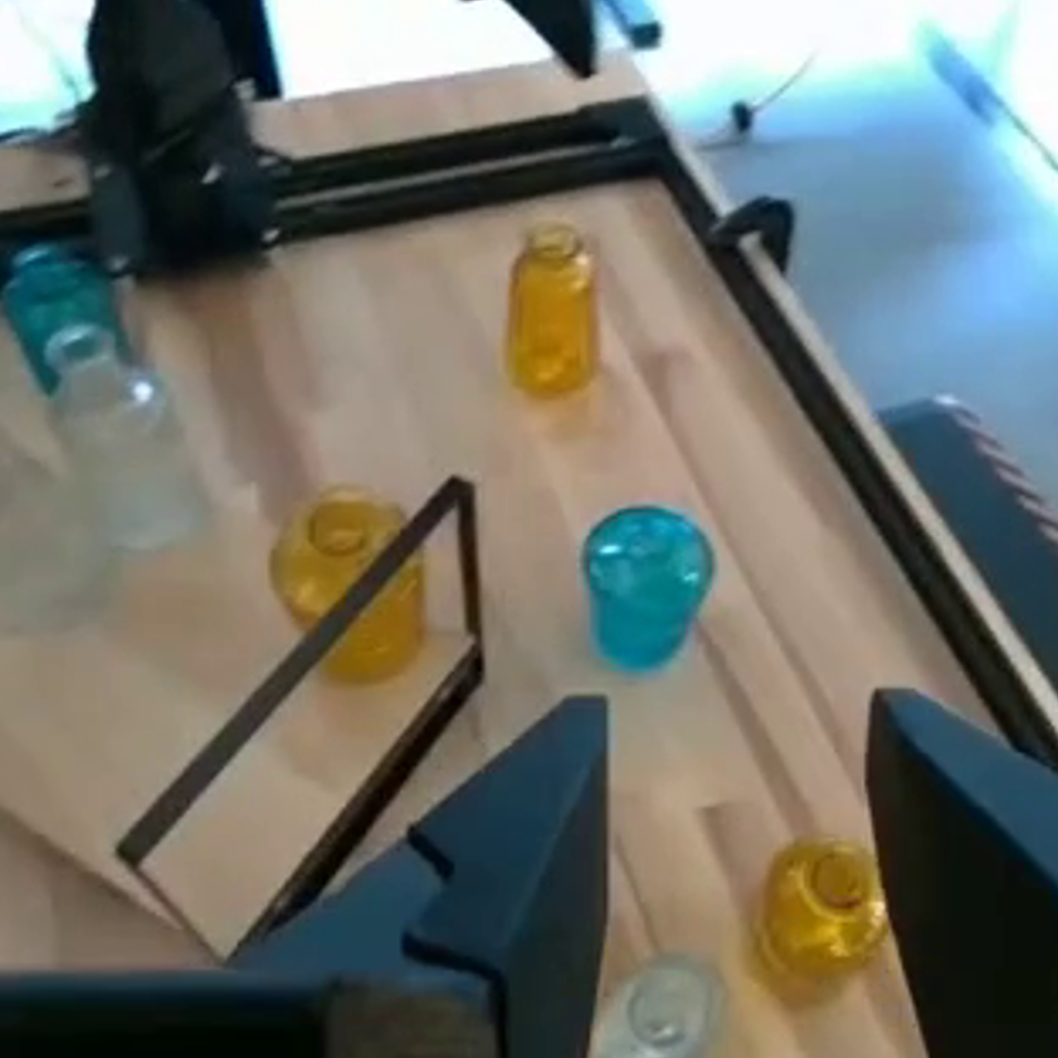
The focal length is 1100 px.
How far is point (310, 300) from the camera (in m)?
0.796
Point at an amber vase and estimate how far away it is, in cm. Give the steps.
Location: (554, 350)
Edges: (552, 225), (552, 395)
Size in the image = 395 - 225 = 170 px
Real size ≈ 11.3 cm
Depth = focal length * real size / size in the image = 1100 * 11.3 / 170 = 73.1 cm
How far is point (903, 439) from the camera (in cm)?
188.5
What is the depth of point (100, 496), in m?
0.580
